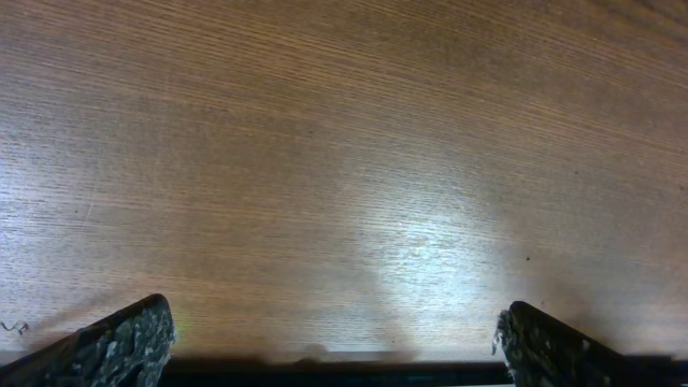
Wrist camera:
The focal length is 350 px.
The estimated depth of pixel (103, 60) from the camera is 0.18m.
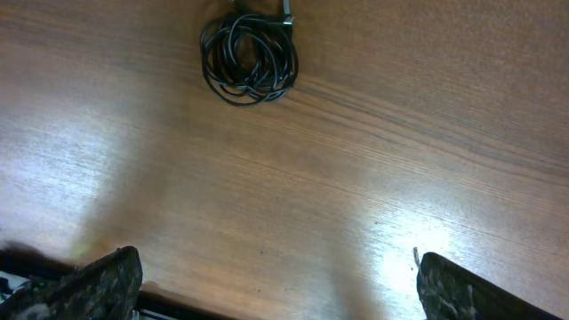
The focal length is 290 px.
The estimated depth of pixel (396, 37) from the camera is 0.26m.
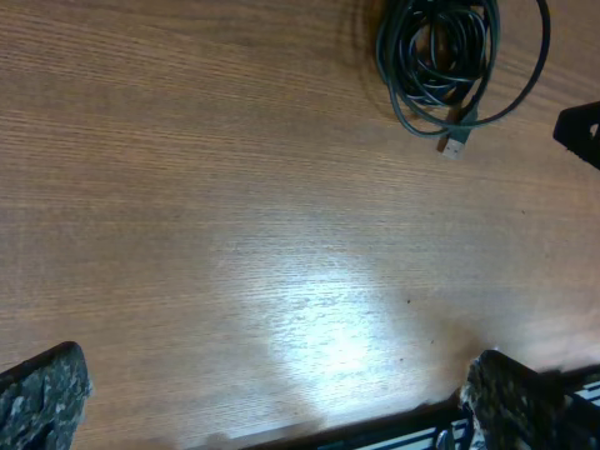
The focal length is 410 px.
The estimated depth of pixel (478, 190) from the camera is 0.36m.
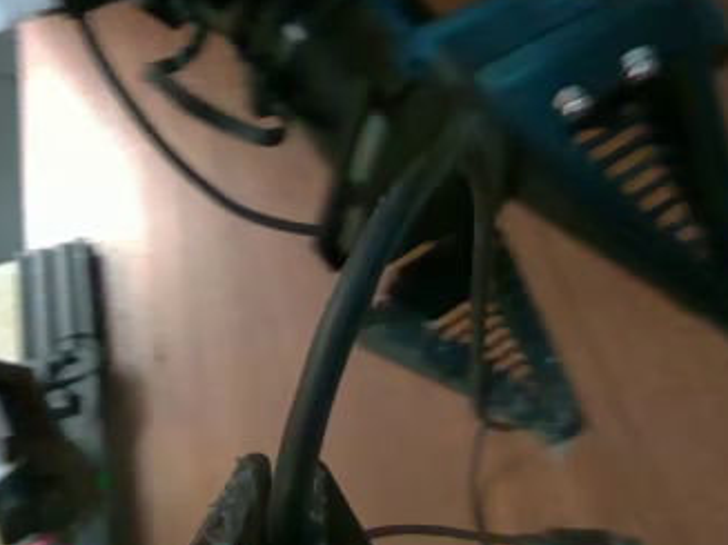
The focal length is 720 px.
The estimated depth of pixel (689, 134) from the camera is 0.16m.
